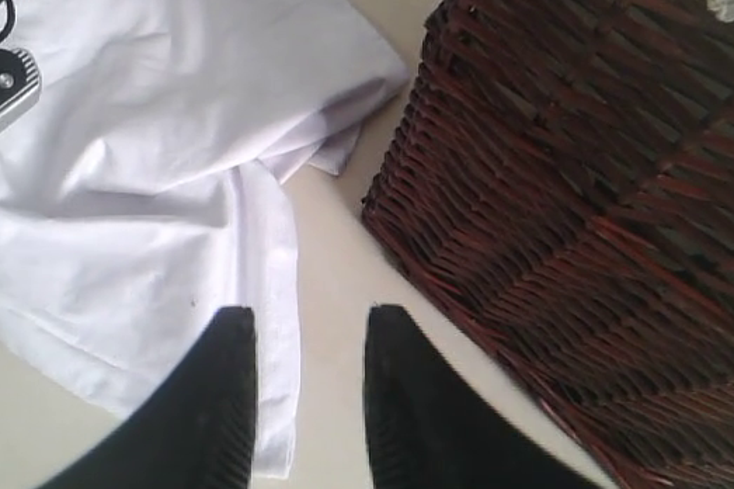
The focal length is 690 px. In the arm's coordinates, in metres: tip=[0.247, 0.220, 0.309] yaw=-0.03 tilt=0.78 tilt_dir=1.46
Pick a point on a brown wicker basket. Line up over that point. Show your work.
Brown wicker basket: pixel (563, 194)
Spot straight below the gripper: (251, 440)
Gap right in the picture ≈ 0.124 m
Gap up in the picture ≈ 0.092 m
Picture right, in the arm's axes = (cos(yaw), sin(yaw)) = (cos(-0.03), sin(-0.03)) = (1.000, -0.030)
Picture up, in the arm's axes = (-sin(yaw), cos(yaw)) = (0.030, 1.000)
Move = gap right · picture right + gap up · picture up = 0.124 · (1.000, -0.030) + 0.092 · (0.030, 1.000) = (0.127, 0.088) m
Target = tip + move = (0.247, 0.220) + (0.127, 0.088) = (0.374, 0.308) m
Distance to move = √(0.127² + 0.088²) = 0.155 m
Already lined up (within 0.02 m)? 0.155 ≥ 0.02, so no
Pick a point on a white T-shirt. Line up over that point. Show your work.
White T-shirt: pixel (204, 61)
Spot straight below the gripper: (251, 440)
Gap right in the picture ≈ -0.046 m
Gap up in the picture ≈ 0.260 m
Picture right, in the arm's axes = (cos(yaw), sin(yaw)) = (cos(-0.03), sin(-0.03)) = (1.000, -0.030)
Picture up, in the arm's axes = (-sin(yaw), cos(yaw)) = (0.030, 1.000)
Move = gap right · picture right + gap up · picture up = -0.046 · (1.000, -0.030) + 0.260 · (0.030, 1.000) = (-0.038, 0.261) m
Target = tip + move = (0.247, 0.220) + (-0.038, 0.261) = (0.209, 0.481) m
Distance to move = √((-0.038)² + 0.261²) = 0.264 m
Already lined up (within 0.02 m)? 0.264 ≥ 0.02, so no
